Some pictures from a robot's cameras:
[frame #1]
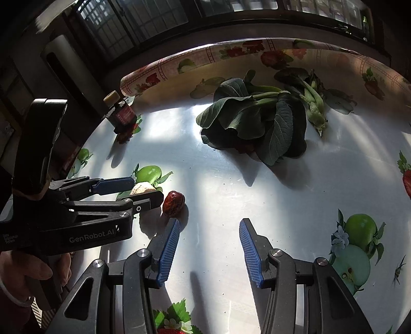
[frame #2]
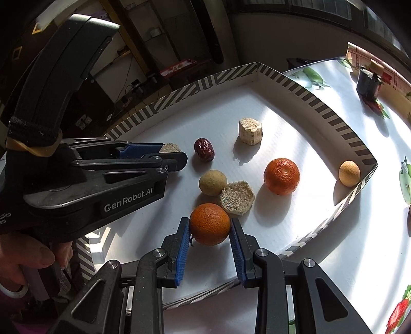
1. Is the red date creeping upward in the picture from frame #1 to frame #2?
yes
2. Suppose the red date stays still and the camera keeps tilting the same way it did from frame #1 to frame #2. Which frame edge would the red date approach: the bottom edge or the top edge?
the top edge
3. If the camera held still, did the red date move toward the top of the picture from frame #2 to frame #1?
no
